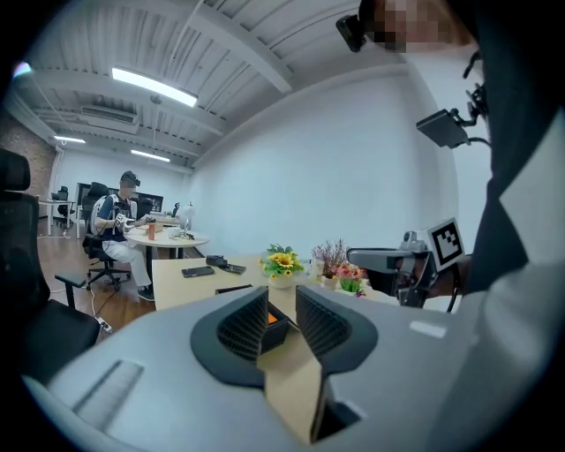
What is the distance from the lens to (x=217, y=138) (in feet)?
8.835

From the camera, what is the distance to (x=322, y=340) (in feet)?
0.220

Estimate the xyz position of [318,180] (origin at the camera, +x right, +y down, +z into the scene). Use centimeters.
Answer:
(32.6, -39.0, 114.1)

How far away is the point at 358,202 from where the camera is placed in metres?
0.914

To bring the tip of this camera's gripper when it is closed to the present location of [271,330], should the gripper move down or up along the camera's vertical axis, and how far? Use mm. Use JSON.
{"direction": "down", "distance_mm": 192}

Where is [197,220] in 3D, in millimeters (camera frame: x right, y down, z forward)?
(-2229, -96, 3172)

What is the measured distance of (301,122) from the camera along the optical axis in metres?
1.292

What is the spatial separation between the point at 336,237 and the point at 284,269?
1.947 ft

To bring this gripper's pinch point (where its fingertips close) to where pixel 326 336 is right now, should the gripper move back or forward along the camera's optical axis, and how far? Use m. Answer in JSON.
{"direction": "back", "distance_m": 0.046}

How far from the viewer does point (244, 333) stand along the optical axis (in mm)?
64

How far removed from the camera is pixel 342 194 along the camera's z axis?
39.34 inches

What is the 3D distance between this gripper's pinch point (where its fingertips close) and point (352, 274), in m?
0.512

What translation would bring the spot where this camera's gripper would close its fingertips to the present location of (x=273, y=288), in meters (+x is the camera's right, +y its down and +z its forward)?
(-0.051, 0.268, 0.515)

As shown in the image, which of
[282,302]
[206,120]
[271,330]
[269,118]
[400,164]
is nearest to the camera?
[271,330]

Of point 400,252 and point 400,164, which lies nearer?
point 400,252

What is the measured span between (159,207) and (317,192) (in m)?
5.238

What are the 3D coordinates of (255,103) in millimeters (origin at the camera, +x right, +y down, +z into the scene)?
(-443, -2030, 1773)

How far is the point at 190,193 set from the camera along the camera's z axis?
3.847 meters

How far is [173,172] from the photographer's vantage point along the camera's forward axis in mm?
3790

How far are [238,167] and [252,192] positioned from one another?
2.129 ft

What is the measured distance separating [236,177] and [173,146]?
2857 millimetres

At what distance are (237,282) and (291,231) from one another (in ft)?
2.555

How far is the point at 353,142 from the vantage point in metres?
0.938

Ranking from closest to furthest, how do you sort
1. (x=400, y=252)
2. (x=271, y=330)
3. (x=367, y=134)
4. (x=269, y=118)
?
(x=400, y=252) → (x=271, y=330) → (x=367, y=134) → (x=269, y=118)

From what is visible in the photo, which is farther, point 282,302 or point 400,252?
point 282,302

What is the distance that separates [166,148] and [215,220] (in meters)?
3.618
